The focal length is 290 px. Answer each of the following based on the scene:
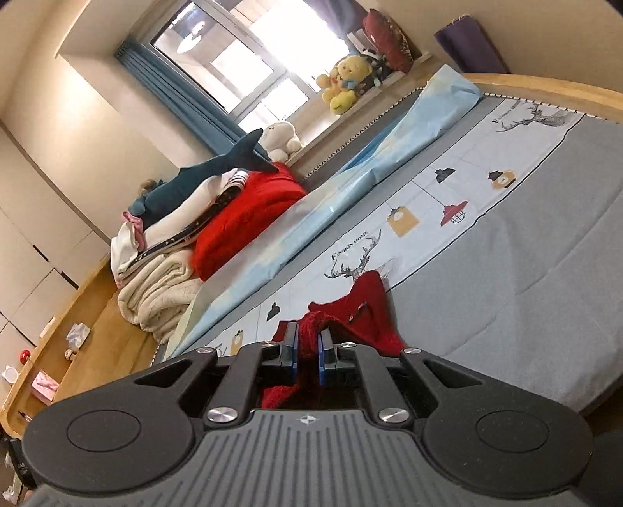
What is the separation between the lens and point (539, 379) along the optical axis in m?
0.242

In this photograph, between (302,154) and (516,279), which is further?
(302,154)

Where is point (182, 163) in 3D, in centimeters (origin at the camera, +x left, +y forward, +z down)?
(80.4, 164.2, -61.5)

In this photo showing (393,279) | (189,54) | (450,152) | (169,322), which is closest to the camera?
(393,279)

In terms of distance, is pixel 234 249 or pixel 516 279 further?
pixel 234 249

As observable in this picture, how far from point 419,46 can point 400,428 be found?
1711 millimetres

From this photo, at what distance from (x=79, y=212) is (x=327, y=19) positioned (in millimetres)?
2238

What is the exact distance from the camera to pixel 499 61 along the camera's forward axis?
2.930ft

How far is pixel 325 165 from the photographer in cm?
150.1

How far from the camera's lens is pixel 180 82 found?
1856 millimetres

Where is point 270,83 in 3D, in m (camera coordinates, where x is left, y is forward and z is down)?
(0.322, 2.055, -1.453)

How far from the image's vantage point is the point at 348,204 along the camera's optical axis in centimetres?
96.5

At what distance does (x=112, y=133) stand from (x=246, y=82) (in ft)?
3.993

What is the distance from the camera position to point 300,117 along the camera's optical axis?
1.978 metres

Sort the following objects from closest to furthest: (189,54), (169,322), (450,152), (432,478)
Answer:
1. (432,478)
2. (450,152)
3. (169,322)
4. (189,54)

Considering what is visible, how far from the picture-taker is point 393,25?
1107 mm

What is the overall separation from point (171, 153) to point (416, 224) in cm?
159.5

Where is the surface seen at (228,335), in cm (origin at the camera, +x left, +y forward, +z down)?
(28.4, 97.3, 26.0)

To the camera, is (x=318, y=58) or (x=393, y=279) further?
(x=318, y=58)

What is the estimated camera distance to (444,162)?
697 mm

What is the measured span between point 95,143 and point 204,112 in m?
0.901

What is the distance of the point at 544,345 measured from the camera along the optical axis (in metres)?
0.264

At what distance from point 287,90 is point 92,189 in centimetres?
170.1
